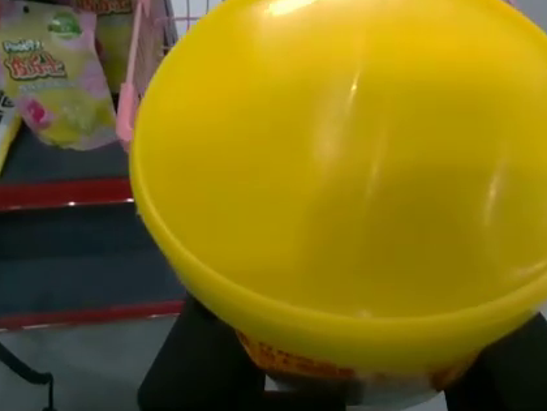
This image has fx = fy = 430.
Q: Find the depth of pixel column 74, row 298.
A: Approximately 96.8 centimetres.
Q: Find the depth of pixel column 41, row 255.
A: Approximately 100.8 centimetres.
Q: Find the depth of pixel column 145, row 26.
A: Approximately 52.9 centimetres.
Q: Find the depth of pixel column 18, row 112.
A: Approximately 68.3 centimetres.
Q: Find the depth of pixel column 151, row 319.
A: Approximately 106.3 centimetres.
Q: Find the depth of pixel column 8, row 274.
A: Approximately 98.6 centimetres.
